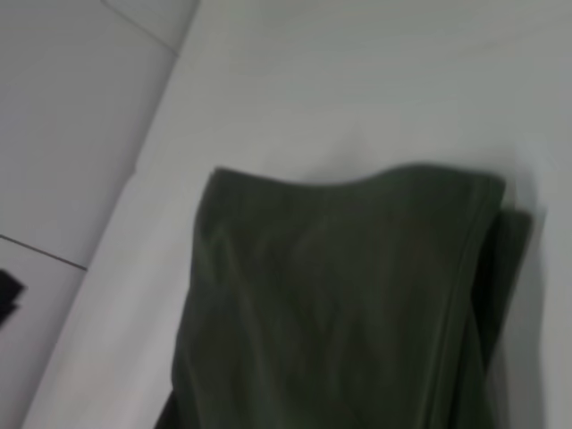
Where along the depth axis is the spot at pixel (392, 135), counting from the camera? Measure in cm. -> It's about 39.7 cm away.
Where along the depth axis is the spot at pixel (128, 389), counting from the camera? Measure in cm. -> About 54.0 cm from the camera.
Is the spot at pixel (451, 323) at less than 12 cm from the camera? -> no
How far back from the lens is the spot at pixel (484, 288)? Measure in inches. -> 11.1 in.
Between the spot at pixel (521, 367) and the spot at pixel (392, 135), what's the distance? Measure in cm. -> roughly 19.6 cm
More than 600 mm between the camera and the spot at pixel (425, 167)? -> no
